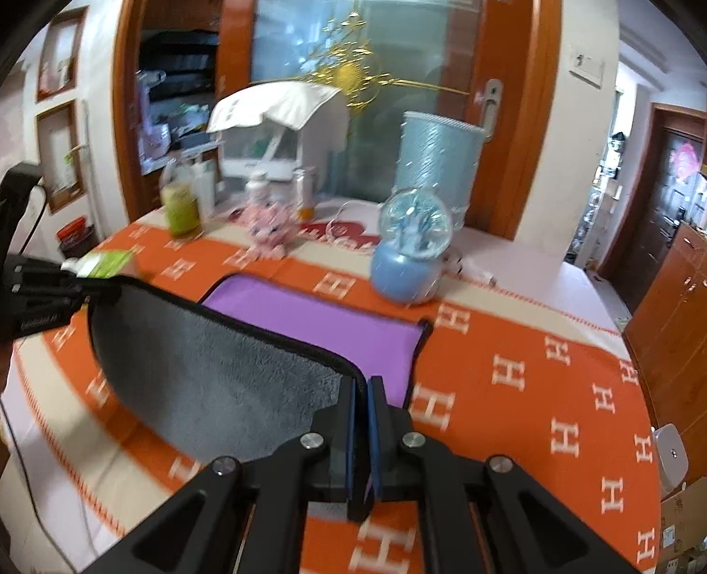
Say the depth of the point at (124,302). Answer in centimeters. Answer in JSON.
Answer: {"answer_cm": 19.2}
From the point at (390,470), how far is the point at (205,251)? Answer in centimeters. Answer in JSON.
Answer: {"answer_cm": 50.3}
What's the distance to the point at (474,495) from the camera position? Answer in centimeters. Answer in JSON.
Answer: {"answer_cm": 5.7}
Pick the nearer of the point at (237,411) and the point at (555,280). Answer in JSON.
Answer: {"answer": "point at (237,411)"}
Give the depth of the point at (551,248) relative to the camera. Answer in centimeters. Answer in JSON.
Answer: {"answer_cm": 60.0}
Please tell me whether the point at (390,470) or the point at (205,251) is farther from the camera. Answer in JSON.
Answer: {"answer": "point at (205,251)"}
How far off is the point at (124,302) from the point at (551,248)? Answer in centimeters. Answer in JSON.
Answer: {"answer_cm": 83.3}
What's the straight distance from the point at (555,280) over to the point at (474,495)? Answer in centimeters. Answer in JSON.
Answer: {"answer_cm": 59.9}
